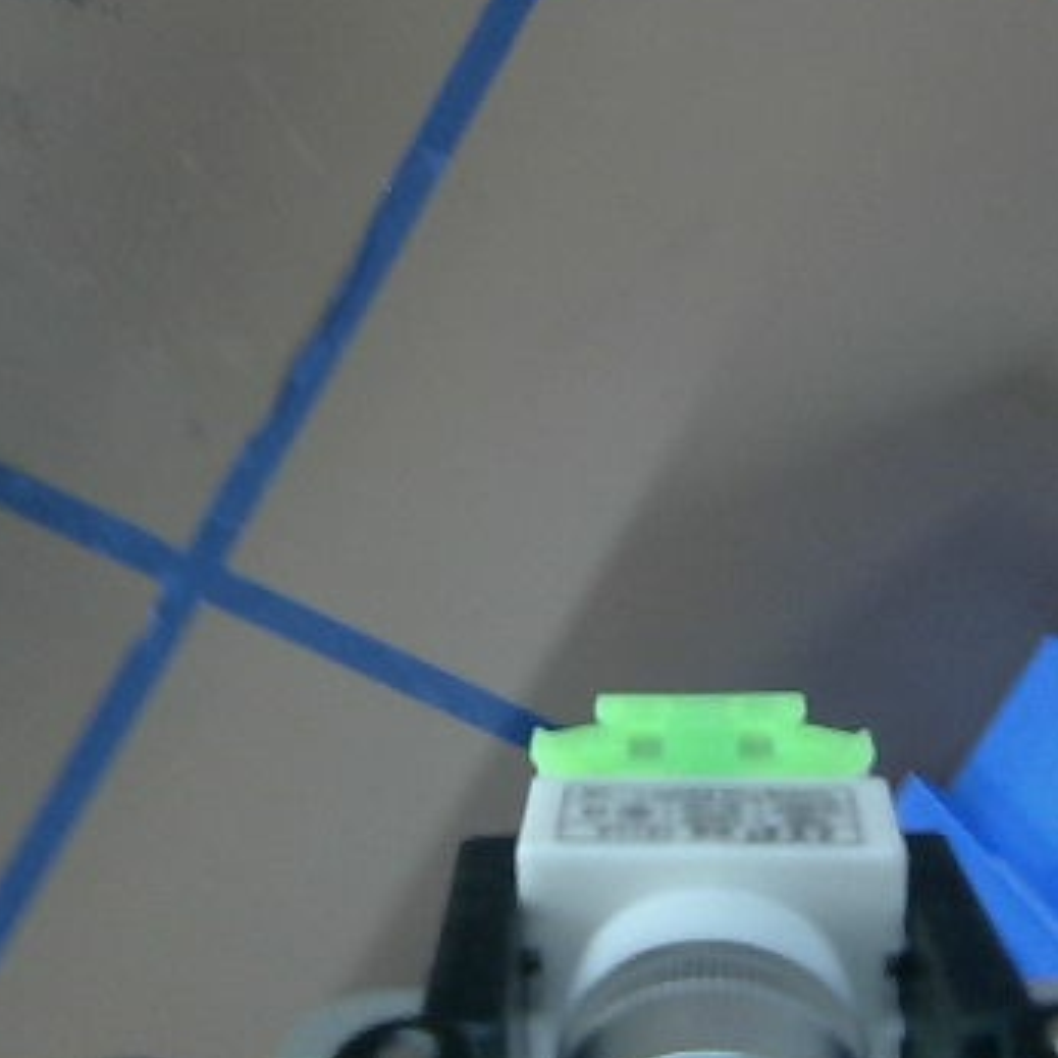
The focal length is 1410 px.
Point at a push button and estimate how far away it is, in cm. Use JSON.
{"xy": [704, 882], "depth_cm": 14.5}
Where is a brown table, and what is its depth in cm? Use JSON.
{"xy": [68, 273], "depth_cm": 32.2}
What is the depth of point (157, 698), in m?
0.343
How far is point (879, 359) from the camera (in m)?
0.363
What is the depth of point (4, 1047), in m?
0.352
